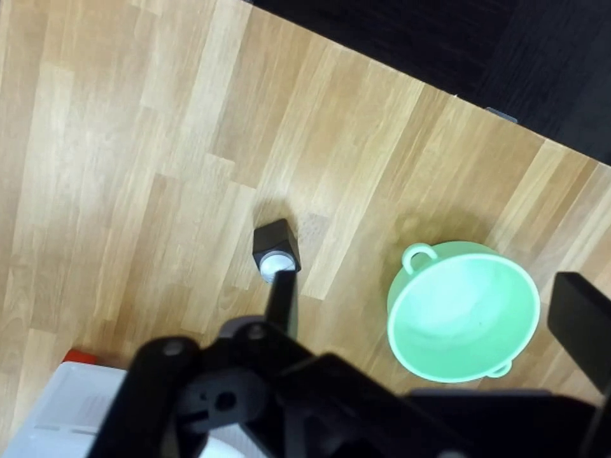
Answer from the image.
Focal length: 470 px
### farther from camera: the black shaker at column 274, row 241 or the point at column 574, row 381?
the point at column 574, row 381

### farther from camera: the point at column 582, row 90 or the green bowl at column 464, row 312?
the point at column 582, row 90

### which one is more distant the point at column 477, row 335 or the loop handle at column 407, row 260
the point at column 477, row 335

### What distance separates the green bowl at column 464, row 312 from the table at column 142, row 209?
36.2 centimeters

